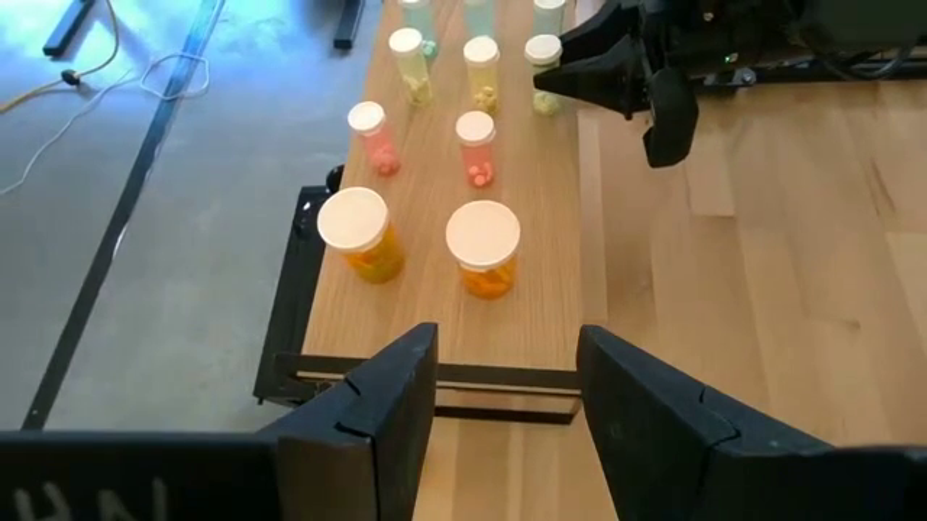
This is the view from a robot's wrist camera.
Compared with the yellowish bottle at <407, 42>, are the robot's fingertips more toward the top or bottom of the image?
The robot's fingertips are nearer the bottom of the image than the yellowish bottle at <407, 42>.
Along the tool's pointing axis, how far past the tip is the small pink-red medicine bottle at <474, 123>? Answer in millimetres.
About 261 millimetres.
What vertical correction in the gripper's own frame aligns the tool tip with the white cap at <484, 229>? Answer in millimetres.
Shift 25 millimetres down.
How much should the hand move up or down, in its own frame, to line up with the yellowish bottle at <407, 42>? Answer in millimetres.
The gripper should go 96 millimetres up.
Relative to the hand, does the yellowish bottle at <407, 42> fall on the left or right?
Hmm, left.
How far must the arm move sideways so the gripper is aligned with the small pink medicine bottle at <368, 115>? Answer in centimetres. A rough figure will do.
Close to 9 centimetres left.
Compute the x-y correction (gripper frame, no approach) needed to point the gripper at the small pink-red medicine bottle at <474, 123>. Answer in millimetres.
Shift 6 millimetres left and 36 millimetres up.
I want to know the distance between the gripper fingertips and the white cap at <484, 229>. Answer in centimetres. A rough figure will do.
Around 19 centimetres to the white cap at <484, 229>.
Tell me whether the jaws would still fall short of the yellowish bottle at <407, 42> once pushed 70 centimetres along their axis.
Nope.
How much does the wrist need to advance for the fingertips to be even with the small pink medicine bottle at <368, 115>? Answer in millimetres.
280 millimetres more.
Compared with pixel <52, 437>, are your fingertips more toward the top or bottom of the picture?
The fingertips are closer to the top edge than pixel <52, 437>.
